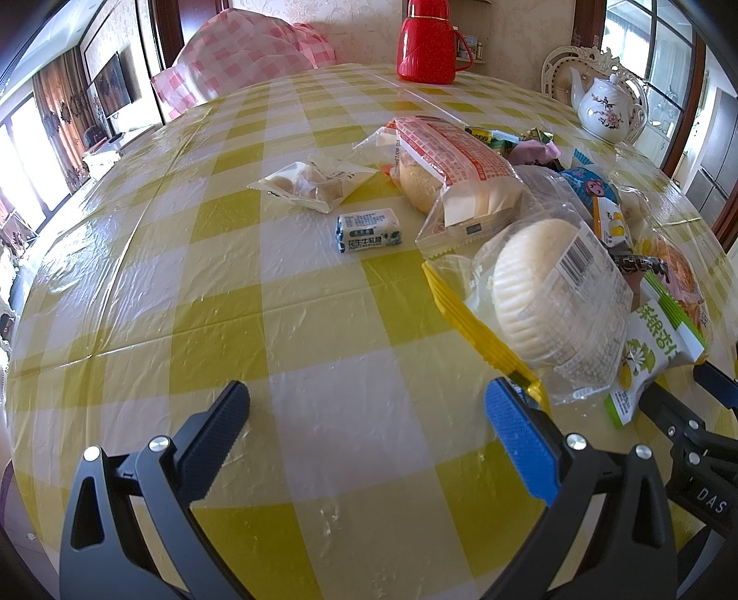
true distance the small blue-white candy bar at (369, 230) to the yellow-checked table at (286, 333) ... 71 millimeters.
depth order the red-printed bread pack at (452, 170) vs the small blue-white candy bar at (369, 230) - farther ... The small blue-white candy bar.
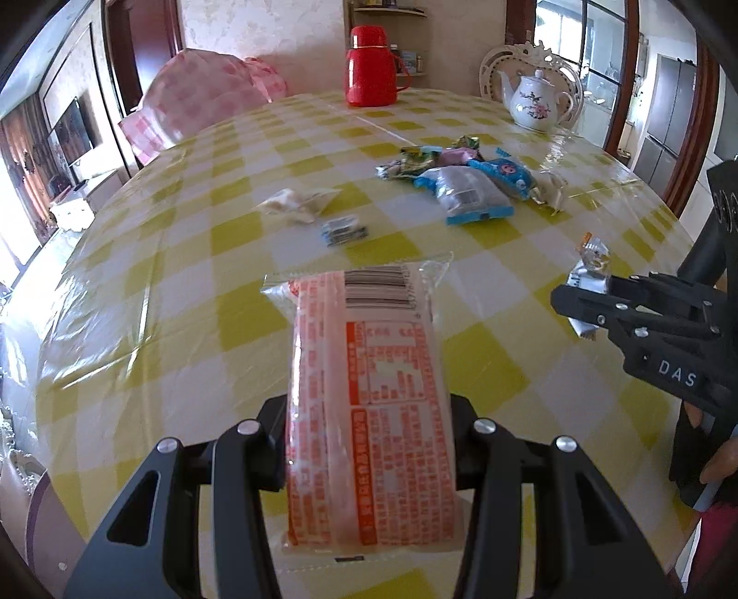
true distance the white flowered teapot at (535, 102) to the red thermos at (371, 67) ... 408 millimeters.
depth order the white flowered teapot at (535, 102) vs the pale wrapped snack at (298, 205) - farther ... The white flowered teapot.
